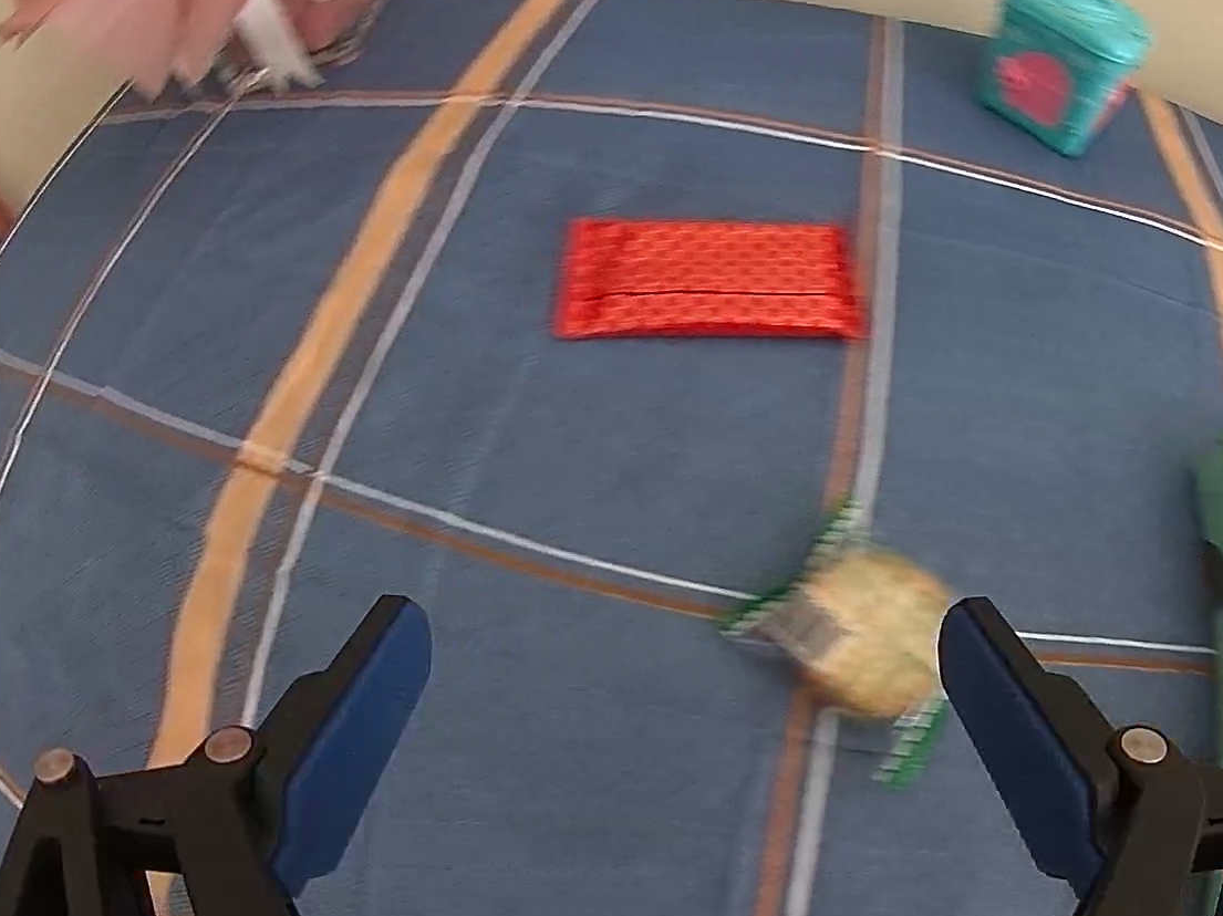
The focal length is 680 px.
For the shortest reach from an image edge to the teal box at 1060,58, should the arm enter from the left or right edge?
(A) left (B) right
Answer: B
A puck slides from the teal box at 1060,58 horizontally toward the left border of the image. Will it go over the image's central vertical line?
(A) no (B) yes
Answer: B
